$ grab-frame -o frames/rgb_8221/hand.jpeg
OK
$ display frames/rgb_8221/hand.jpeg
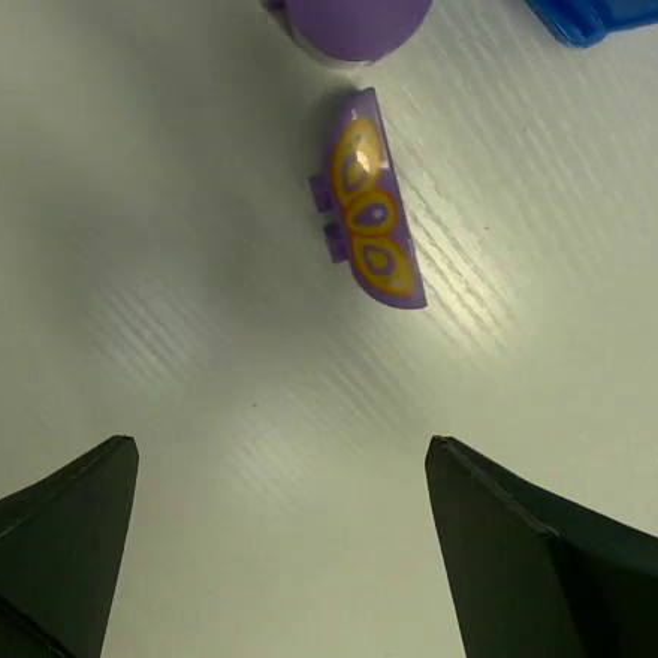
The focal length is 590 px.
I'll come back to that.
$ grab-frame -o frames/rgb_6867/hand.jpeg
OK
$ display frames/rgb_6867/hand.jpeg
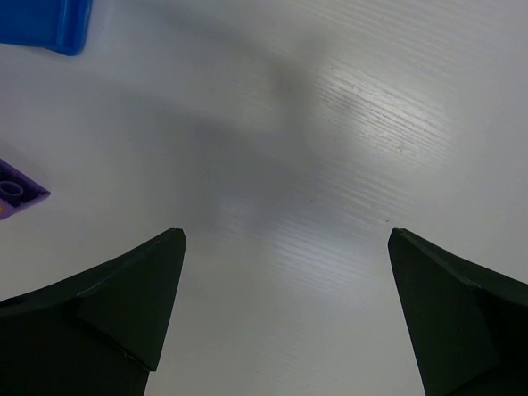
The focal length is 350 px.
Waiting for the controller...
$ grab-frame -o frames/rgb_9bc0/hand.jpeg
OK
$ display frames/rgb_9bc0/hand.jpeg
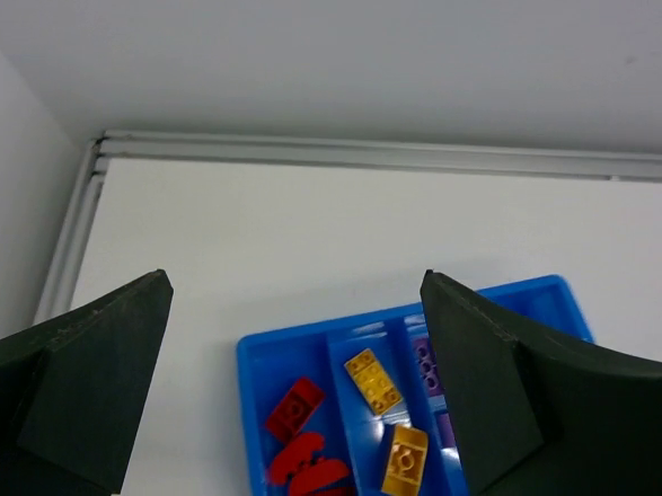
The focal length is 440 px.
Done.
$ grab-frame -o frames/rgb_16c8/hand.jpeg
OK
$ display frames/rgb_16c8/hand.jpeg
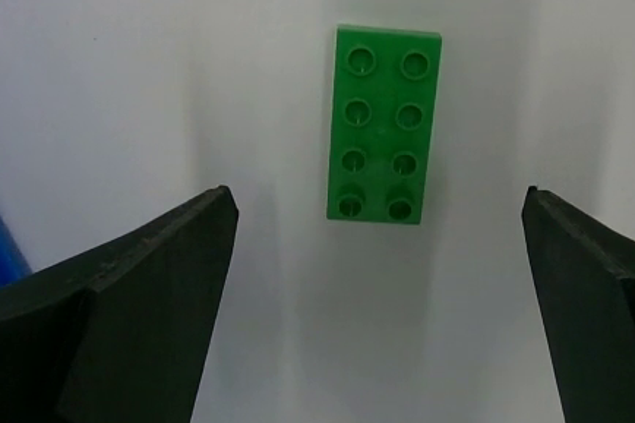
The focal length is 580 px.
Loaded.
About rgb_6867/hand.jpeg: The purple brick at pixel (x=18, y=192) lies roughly 182 millimeters from the fingertips.
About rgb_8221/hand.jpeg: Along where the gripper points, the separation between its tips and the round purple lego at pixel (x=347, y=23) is 78 millimeters.
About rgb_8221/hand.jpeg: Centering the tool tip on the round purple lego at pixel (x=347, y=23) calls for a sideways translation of 18 millimeters right.
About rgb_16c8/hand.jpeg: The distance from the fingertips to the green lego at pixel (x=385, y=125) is 34 millimeters.
